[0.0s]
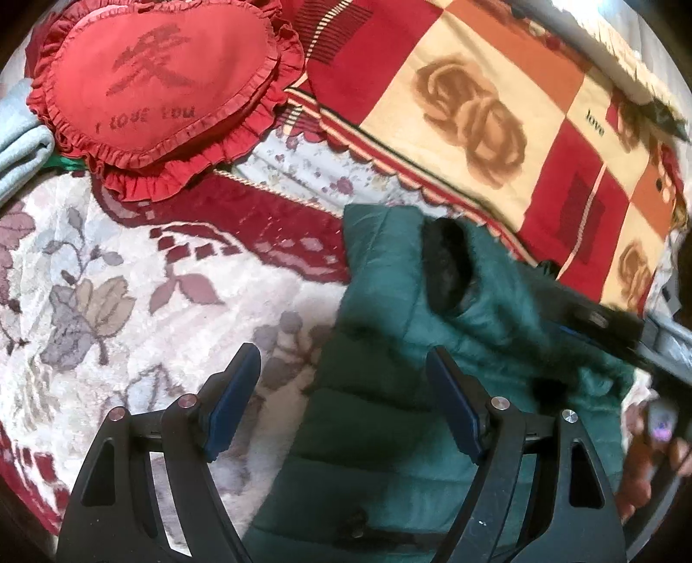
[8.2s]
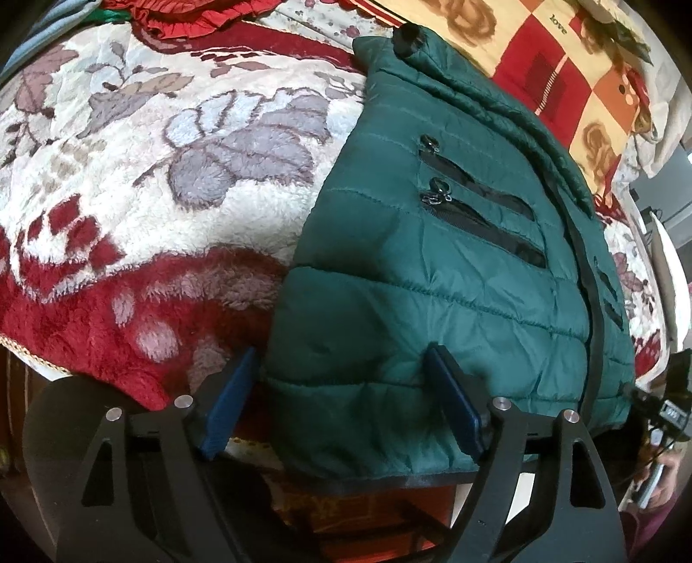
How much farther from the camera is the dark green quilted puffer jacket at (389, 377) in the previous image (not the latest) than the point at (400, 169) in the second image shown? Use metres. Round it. 0.03
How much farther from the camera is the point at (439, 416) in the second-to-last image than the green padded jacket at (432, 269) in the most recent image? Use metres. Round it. 0.04
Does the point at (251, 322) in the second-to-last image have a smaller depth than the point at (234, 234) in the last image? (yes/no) No.
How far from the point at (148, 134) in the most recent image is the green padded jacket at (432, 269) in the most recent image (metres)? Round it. 0.21
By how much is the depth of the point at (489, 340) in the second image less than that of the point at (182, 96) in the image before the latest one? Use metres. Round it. 0.11
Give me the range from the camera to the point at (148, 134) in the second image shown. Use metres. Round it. 0.13
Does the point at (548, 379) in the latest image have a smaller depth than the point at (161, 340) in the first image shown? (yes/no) Yes.
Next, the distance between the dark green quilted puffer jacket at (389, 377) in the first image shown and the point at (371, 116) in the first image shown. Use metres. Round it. 0.31
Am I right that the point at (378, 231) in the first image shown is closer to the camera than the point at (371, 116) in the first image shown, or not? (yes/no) Yes.
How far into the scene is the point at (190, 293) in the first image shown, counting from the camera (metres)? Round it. 0.21
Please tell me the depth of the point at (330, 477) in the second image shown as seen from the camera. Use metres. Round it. 0.09
